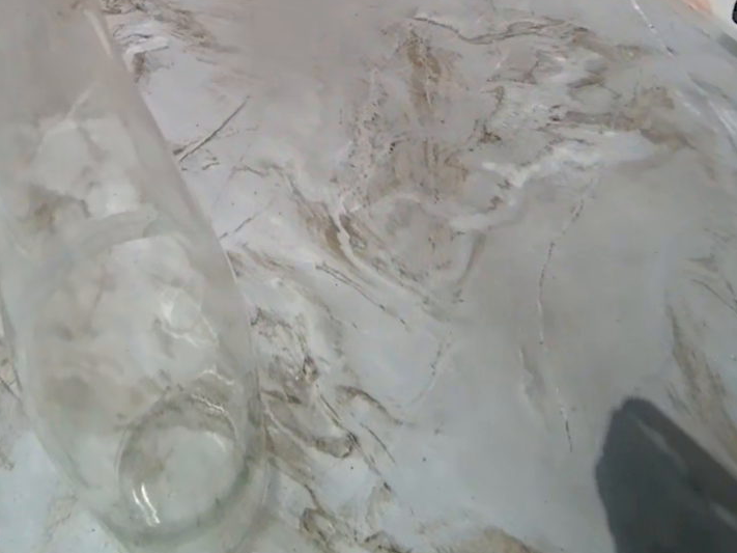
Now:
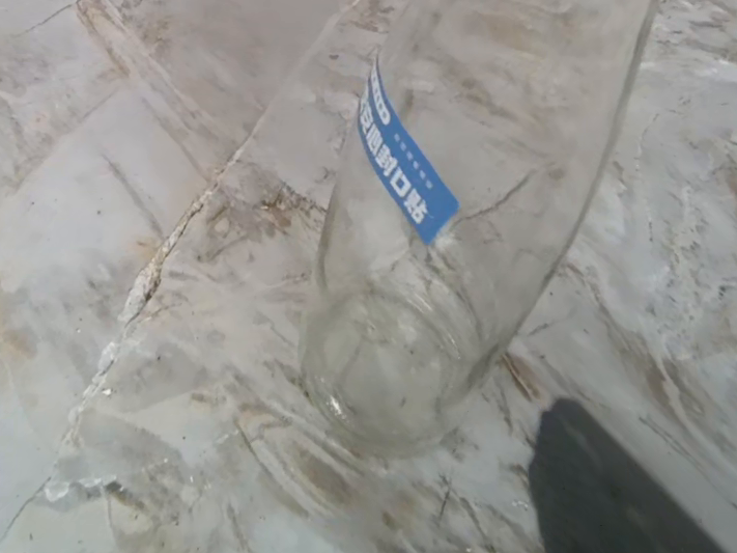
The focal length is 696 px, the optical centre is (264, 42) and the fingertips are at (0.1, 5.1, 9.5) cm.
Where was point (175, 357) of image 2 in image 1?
out of view
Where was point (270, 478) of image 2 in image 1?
[24, 408]
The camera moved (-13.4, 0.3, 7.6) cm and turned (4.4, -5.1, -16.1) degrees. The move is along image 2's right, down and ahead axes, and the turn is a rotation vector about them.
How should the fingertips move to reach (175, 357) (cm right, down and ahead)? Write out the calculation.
Match in image 1: out of view, so can't triangulate
Estimated depth ≈ 29.1 cm
Right of the camera ≈ -3.7 cm
Down from the camera ≈ 12.3 cm
Offset = (right, down, depth) - fingertips = (-3.7, 12.3, 29.1) - (0.1, 5.1, 9.5) = (-3.8, 7.2, 19.6) cm
Between the fingers? no
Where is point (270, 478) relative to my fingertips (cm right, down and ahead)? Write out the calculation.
Match in image 1: (24, 408)
Lens distortion: small
Without the rotation = (24, 408) rotated by (-4.4, 5.1, 16.1) degrees = (-16, 390)
Disparity in x = -16 - 270 = -286 px
Pixels from centre = -16 - 264 = -280 px
Depth = (focal length · move right - pixels from centre · move ahead) / disparity = (696 · (-13.4) - (-280) · 7.6) / (-286) = (-9326.4 - (-2128)) / (-286) = -7198.4 / (-286) = 25.2 cm
Right of the camera ≈ 0.2 cm
Down from the camera ≈ 14.7 cm
Offset = (right, down, depth) - fingertips = (0.2, 14.7, 25.2) - (0.1, 5.1, 9.5) = (0.1, 9.6, 15.7) cm
Between the fingers? no
